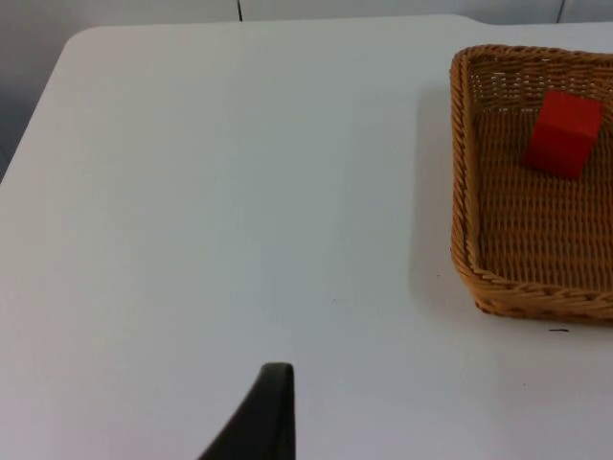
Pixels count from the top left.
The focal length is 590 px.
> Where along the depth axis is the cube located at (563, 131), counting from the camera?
19.1 inches
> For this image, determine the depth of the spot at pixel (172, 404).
16.3 inches
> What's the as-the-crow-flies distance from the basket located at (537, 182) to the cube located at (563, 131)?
2.1 inches
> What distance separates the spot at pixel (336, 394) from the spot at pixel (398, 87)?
14.2 inches
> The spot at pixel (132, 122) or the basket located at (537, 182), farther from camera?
the spot at pixel (132, 122)
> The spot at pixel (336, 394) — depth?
16.3 inches
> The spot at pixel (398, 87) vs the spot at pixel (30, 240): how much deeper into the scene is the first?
4.9 inches
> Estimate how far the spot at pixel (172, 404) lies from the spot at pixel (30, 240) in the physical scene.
8.3 inches
